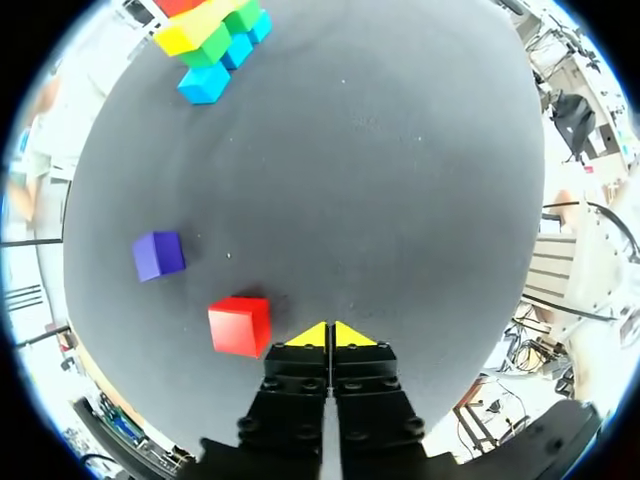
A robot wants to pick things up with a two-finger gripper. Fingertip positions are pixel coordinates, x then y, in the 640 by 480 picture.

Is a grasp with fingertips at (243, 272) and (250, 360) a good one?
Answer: Yes

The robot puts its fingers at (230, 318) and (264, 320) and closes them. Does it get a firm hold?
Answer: No

